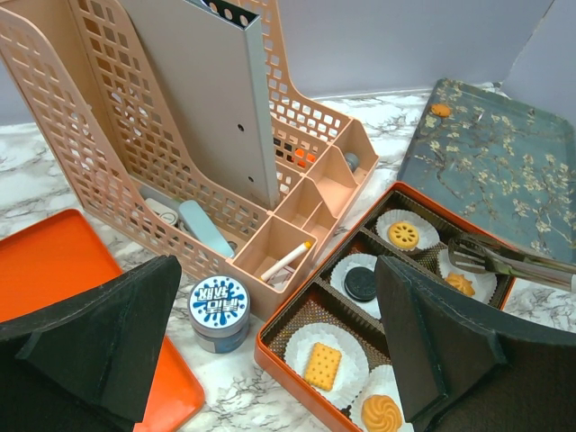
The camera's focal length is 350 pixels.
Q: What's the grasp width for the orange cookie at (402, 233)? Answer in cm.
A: 4.5 cm
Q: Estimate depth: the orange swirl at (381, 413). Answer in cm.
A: 36.3 cm
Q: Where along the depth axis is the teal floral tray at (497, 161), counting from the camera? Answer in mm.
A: 667 mm
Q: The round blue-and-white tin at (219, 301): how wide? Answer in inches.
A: 2.4 in
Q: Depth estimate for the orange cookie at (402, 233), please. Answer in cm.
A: 51.7 cm
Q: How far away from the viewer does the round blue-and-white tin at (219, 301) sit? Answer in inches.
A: 14.4 in
